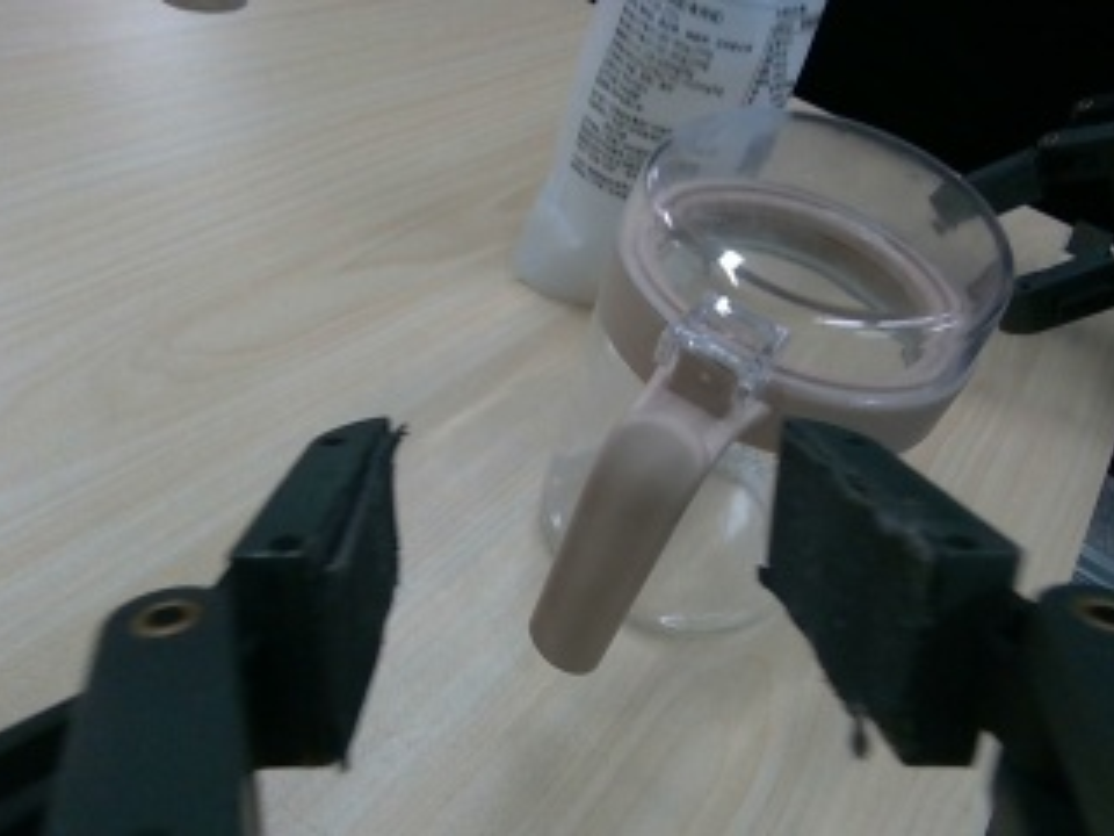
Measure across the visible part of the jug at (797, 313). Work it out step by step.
Physical size ≈ 13.2 cm
Endpoints: (697, 627), (859, 123)
Size in pixels = √((859 - 697)² + (627 - 123)²) = 529 px
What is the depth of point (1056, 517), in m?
0.263
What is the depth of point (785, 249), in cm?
17.6
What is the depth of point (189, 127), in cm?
34.2
